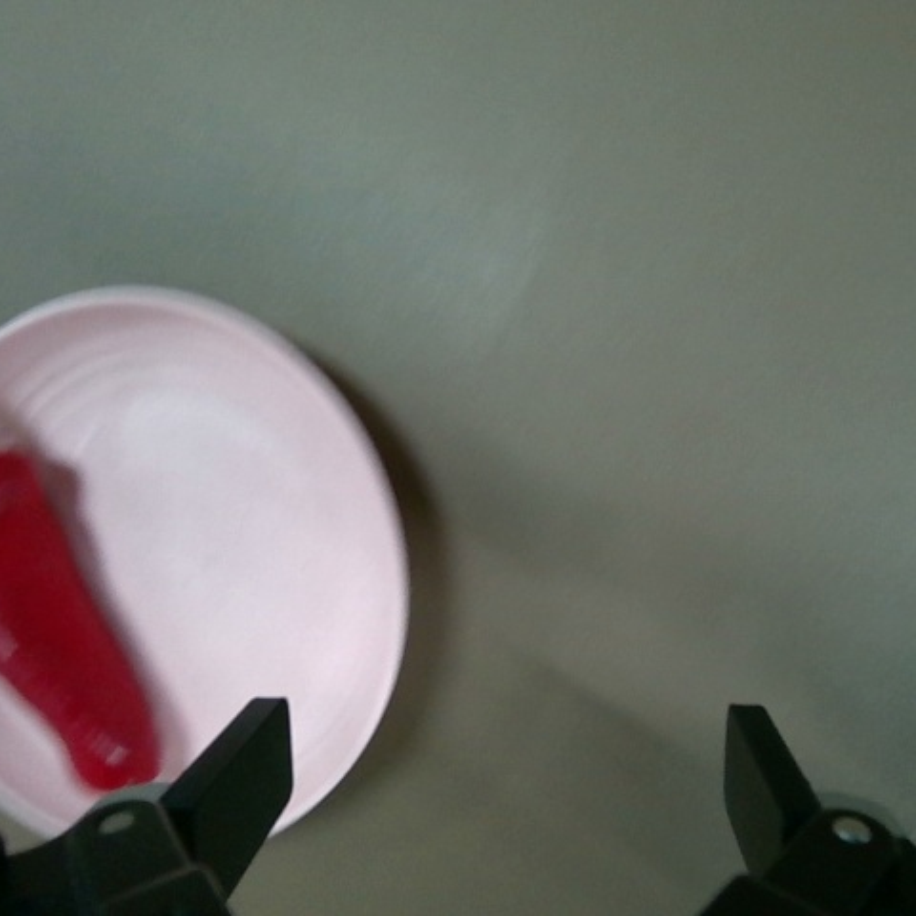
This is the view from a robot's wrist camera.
which way to nudge the arm for the red chili pepper, left or right left
to reach the pink plate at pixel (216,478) the gripper should move how much each direction in its frame
Measure in meters. No need to be exact. left: 0.11 metres, then up: 0.05 metres, then forward: 0.11 metres
Give the along-axis distance from the fingertip plane to the red chili pepper. Measure in meters. No need to be exact. 0.08 metres
